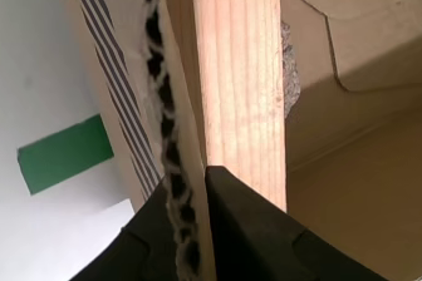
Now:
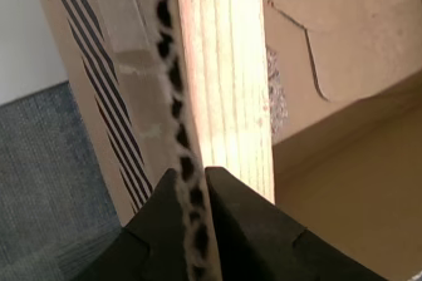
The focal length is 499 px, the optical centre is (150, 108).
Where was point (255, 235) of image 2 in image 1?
on the gripper
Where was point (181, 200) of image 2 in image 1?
on the gripper
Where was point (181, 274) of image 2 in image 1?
on the gripper
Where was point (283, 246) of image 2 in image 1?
on the gripper
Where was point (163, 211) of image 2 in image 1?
on the gripper
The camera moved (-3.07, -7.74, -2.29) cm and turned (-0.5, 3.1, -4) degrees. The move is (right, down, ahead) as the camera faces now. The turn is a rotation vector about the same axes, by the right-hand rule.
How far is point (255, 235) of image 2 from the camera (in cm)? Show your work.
Same point in image 1: it moves with the camera, so can't triangulate
Estimated depth ≈ 7.2 cm
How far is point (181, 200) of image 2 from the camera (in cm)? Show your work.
Same point in image 1: it moves with the camera, so can't triangulate
Estimated depth ≈ 8.6 cm
